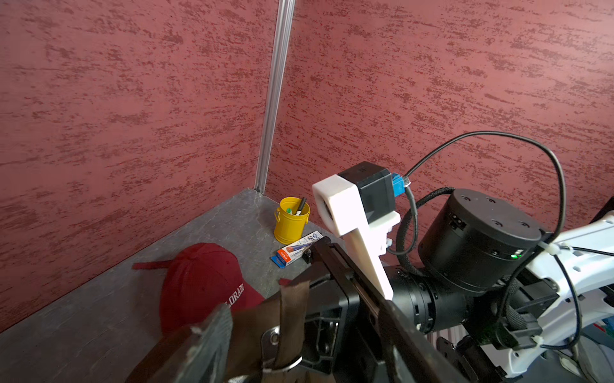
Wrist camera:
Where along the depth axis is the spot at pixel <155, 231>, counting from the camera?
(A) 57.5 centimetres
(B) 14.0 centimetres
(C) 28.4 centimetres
A
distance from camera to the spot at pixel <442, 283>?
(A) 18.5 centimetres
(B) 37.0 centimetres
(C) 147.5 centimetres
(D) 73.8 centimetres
A
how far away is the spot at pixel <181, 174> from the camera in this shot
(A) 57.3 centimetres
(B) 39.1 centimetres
A
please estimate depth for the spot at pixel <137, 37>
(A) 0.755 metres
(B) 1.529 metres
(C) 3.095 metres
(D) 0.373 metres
D
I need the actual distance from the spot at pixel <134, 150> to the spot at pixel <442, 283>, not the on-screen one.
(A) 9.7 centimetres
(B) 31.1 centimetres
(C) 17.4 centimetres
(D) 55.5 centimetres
D
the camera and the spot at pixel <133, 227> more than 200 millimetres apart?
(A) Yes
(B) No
A
